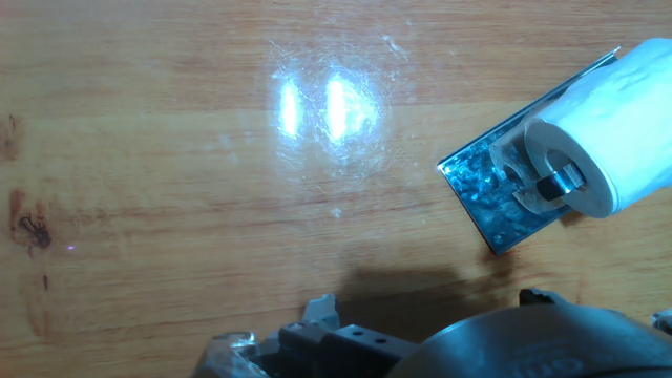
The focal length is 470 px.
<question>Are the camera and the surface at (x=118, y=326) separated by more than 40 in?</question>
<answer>nope</answer>
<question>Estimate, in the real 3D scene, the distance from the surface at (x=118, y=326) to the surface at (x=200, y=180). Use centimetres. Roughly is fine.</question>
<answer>That's roughly 15 cm.</answer>
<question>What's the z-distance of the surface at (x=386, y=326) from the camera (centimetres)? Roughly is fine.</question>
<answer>Depth: 43 cm.</answer>
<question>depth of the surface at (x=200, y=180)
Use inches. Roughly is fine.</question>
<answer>17 in or so.</answer>
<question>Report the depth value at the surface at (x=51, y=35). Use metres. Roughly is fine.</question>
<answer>Its depth is about 0.42 m.</answer>
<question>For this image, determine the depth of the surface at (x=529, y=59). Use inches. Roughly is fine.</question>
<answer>Its depth is about 17 in.</answer>
